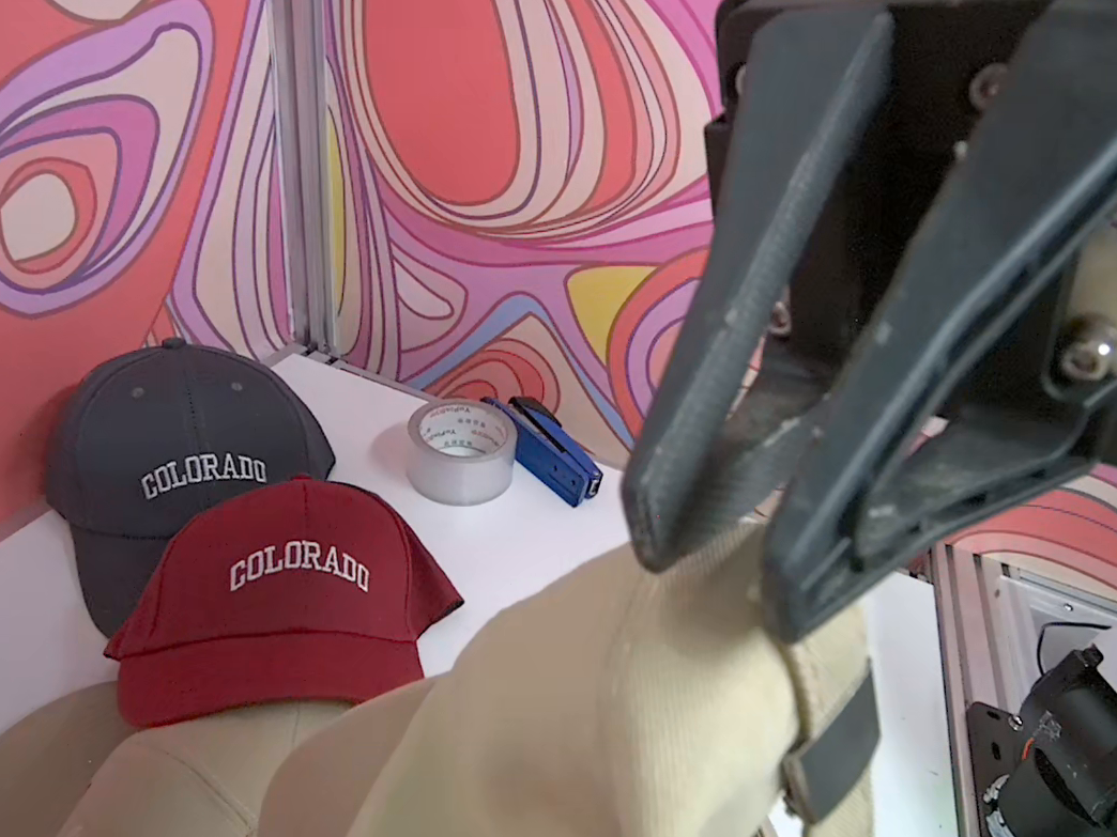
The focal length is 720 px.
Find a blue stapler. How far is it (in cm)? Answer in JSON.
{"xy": [544, 446], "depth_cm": 69.3}
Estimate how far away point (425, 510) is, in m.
0.635
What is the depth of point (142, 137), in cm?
58.1
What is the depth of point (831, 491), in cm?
8.7
